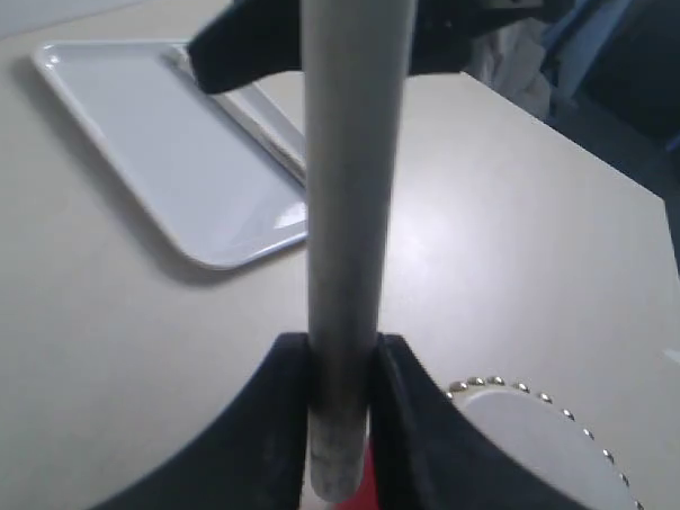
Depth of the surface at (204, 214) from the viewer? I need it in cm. 41.3 cm
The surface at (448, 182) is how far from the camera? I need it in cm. 60.7 cm
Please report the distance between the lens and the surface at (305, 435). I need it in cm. 10.7 cm
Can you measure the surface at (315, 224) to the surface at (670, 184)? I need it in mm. 3187 mm
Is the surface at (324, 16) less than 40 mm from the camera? no
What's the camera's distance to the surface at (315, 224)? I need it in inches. 3.4 in
